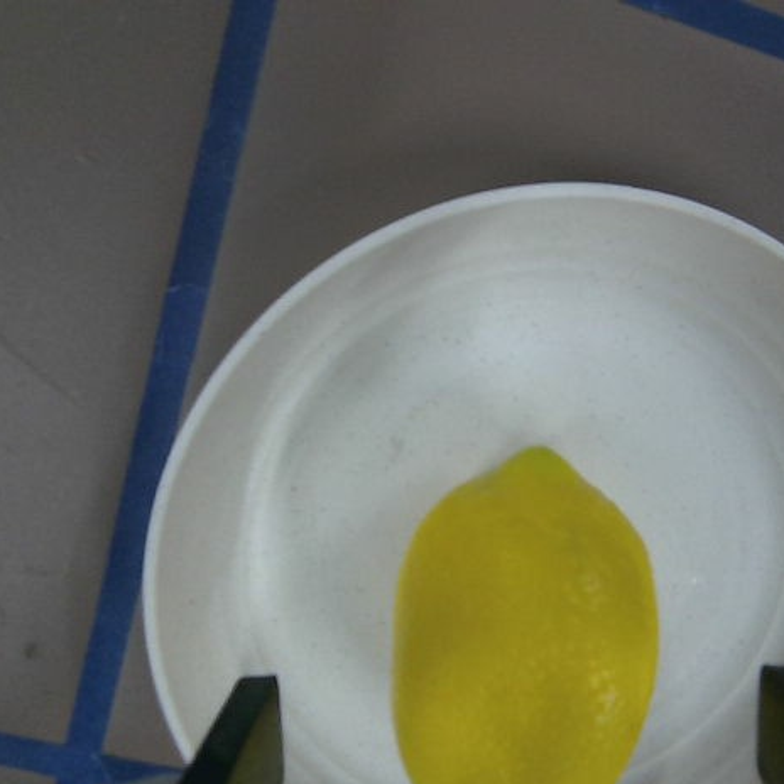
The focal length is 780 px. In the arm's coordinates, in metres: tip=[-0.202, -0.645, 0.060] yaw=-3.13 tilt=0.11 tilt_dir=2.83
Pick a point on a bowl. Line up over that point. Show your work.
Bowl: at (624, 328)
Spot straight below the gripper: (516, 693)
Error right in the picture ≈ 0.038 m
Error up in the picture ≈ 0.072 m
Picture right, in the arm's axes = (cos(yaw), sin(yaw)) = (cos(-3.13), sin(-3.13)) = (-1.000, -0.012)
Picture up, in the arm's axes = (-sin(yaw), cos(yaw)) = (0.012, -1.000)
Move = error right × picture right + error up × picture up = 0.038 × (-1.000, -0.012) + 0.072 × (0.012, -1.000) = (-0.037, -0.072) m
New position = tip + move = (-0.202, -0.645) + (-0.037, -0.072) = (-0.239, -0.717) m
Distance to move = √((-0.037)² + (-0.072)²) = 0.081 m
Lined up already (within 0.02 m)? 0.081 ≥ 0.02, so no
